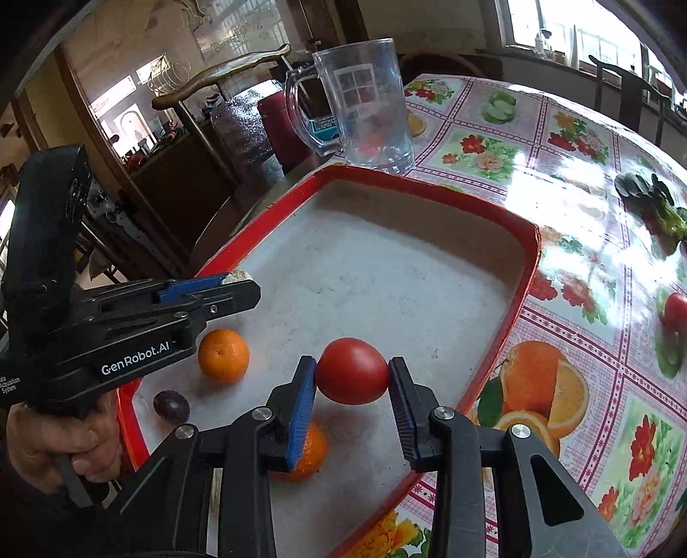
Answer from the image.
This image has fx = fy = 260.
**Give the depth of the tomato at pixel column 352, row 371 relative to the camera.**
4.2 in

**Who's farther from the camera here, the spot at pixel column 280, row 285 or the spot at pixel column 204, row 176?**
The spot at pixel column 204, row 176

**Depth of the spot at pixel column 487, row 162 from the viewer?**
9.6 in

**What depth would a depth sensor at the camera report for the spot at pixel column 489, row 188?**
8.7 in

